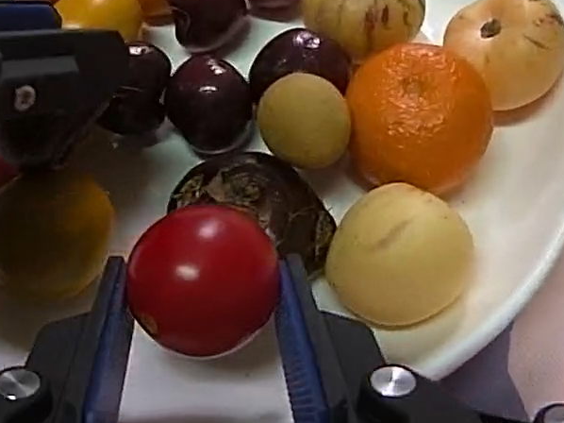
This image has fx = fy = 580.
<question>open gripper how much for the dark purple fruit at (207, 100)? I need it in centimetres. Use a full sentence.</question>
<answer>The dark purple fruit at (207, 100) has a width of 2.7 cm.</answer>
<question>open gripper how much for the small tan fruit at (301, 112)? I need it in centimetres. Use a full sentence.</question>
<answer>The small tan fruit at (301, 112) has a width of 2.6 cm.</answer>
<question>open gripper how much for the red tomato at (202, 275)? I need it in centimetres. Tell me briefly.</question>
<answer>The red tomato at (202, 275) has a width of 2.9 cm.</answer>
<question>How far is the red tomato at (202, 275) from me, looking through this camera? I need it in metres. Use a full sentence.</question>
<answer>The estimated depth of the red tomato at (202, 275) from the camera is 0.104 m.</answer>
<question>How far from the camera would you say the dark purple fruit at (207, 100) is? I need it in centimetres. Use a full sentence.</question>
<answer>Seen from the camera, the dark purple fruit at (207, 100) lies at a depth of 18.4 cm.</answer>
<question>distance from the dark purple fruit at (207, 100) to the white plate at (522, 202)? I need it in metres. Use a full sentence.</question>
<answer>The distance of the dark purple fruit at (207, 100) from the white plate at (522, 202) is about 0.104 m.</answer>
